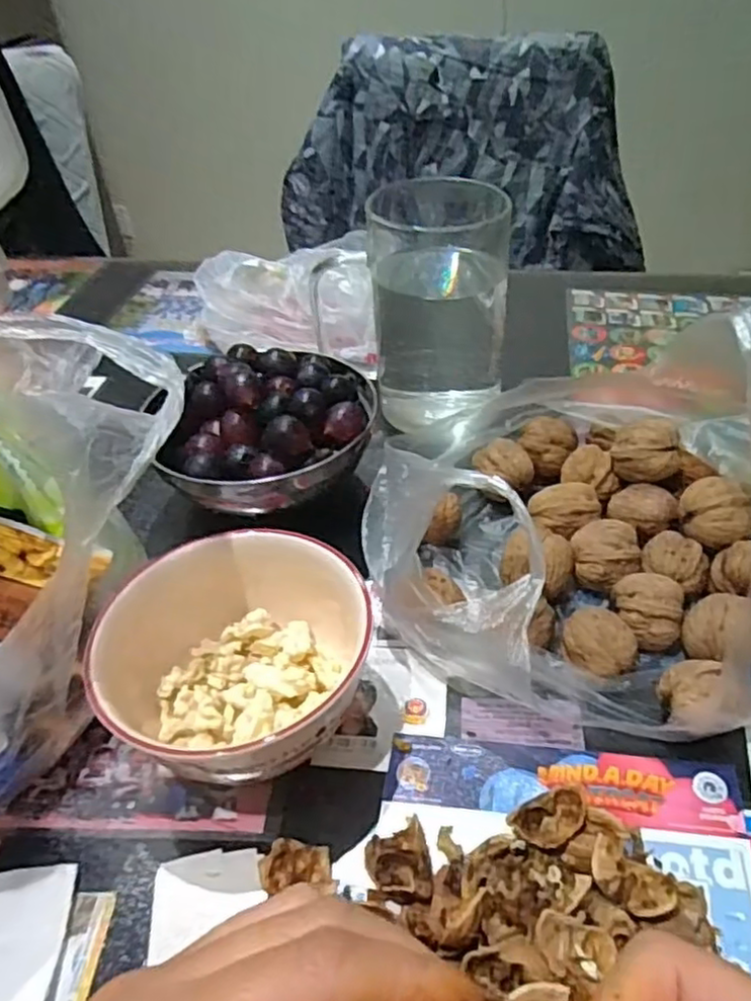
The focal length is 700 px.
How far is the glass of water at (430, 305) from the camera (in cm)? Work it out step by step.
Endpoints: (430, 177), (430, 428)
Real span: about 16.8 cm
Span in pixels = 428 - 177 = 251 px
Depth = focal length * real span / span in pixels = 700 * 16.8 / 251 = 46.9 cm
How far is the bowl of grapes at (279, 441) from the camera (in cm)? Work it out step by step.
Endpoints: (163, 443), (369, 443)
Real span: about 12.8 cm
Span in pixels = 369 - 163 = 206 px
Depth = focal length * real span / span in pixels = 700 * 12.8 / 206 = 43.5 cm
